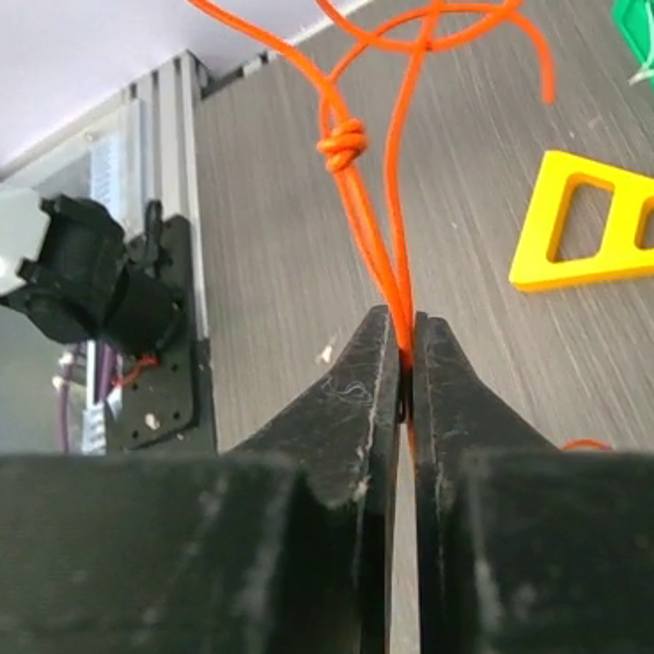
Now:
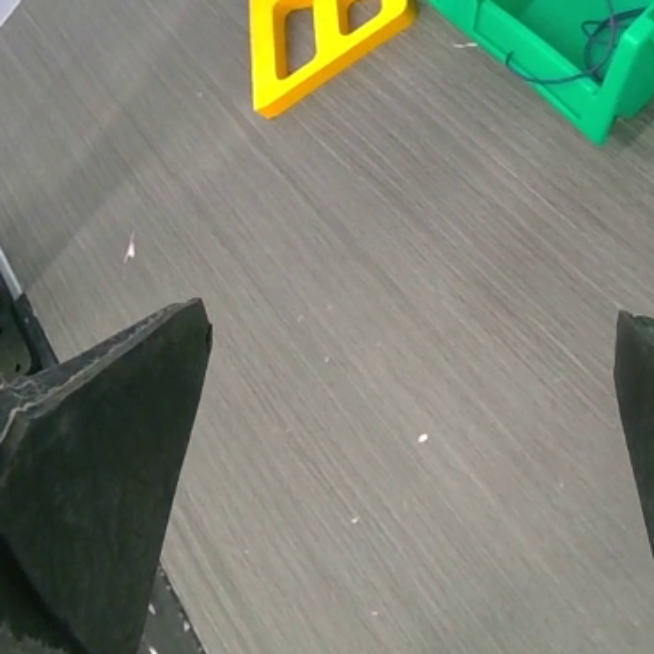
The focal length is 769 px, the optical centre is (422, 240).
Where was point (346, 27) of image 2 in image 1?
[642, 237]
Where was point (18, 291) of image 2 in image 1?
[204, 333]
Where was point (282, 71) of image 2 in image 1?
[554, 252]
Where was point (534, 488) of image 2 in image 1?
out of view
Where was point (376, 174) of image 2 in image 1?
[617, 418]
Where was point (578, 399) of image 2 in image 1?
out of view
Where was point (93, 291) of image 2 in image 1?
[274, 375]
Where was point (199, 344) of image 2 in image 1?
on the gripper
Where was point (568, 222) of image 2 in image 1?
out of view
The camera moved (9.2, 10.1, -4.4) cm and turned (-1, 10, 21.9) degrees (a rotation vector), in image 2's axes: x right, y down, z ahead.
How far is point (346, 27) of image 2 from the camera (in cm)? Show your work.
Same point in image 1: (642, 237)
Lens distortion: small
Without the rotation = (642, 237) rotated by (1, -10, -21.9) degrees = (487, 170)
Disparity in y = 170 - 27 = 143 px
Pixels from centre = 170 - 240 = -70 px
Depth = (focal length * move down - pixels from centre * move ahead) / disparity = (769 * 10.1 - (-70) * (-4.4)) / 143 = (7766.9 - 308) / 143 = 7458.9 / 143 = 52.2 cm
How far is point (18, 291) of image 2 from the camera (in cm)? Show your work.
Same point in image 1: (204, 333)
Lens distortion: small
Without the rotation = (204, 333) rotated by (1, -10, -21.9) degrees = (107, 430)
Disparity in y = 430 - 291 = 139 px
Pixels from centre = 430 - 240 = 190 px
Depth = (focal length * move down - pixels from centre * move ahead) / disparity = (769 * 10.1 - 190 * (-4.4)) / 139 = (7766.9 - (-836)) / 139 = 8602.9 / 139 = 61.9 cm
